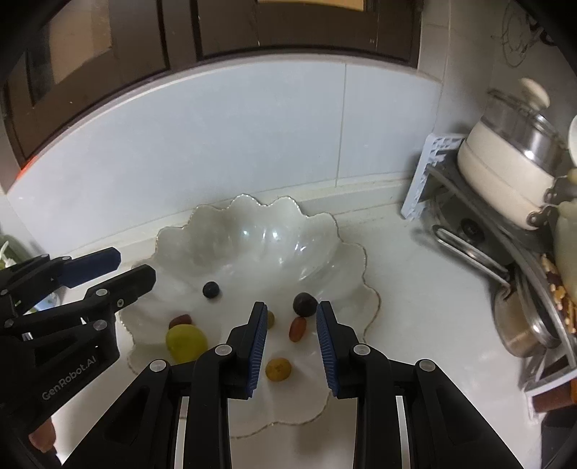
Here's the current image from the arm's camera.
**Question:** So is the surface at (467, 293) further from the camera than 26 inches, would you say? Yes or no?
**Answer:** No

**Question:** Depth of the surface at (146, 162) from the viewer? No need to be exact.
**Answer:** 0.23 meters

